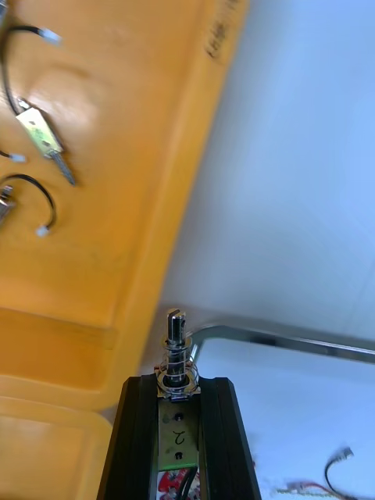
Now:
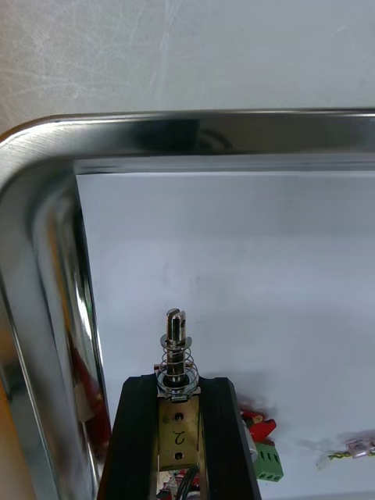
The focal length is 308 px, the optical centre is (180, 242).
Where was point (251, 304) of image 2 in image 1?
[259, 397]
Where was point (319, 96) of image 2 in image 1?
[311, 316]
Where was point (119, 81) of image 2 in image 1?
[234, 295]
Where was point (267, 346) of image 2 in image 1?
[261, 420]
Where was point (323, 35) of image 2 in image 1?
[317, 296]
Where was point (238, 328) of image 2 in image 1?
[250, 408]
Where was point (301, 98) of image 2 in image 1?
[304, 315]
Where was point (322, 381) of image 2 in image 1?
[283, 445]
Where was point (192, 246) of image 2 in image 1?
[242, 366]
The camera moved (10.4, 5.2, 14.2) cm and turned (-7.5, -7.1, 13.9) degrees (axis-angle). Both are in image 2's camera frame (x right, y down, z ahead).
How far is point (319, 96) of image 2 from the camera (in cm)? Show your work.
In image 1: (311, 316)
Lens distortion: small
Without the rotation = (311, 316) rotated by (7.5, 7.1, -13.9) degrees = (366, 238)
Parallax in y = 238 - 96 = 142 px
Pixels from centre = 238 - 242 = -4 px
Depth = (focal length * move down - pixels from centre * move ahead) / parallax = (308 * 5.2 - (-4) * 14.2) / 142 = (1601.6 - (-56.8)) / 142 = 1658.4 / 142 = 11.7 cm
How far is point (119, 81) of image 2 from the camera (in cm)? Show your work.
In image 1: (234, 295)
Lens distortion: small
Without the rotation = (234, 295) rotated by (7.5, 7.1, -13.9) degrees = (280, 236)
Parallax in x = 280 - 119 = 161 px
Pixels from centre = 280 - 180 = 100 px
Depth = (focal length * move right - pixels from centre * move ahead) / parallax = (308 * 10.4 - 100 * 14.2) / 161 = (3203.2 - 1420) / 161 = 1783.2 / 161 = 11.1 cm
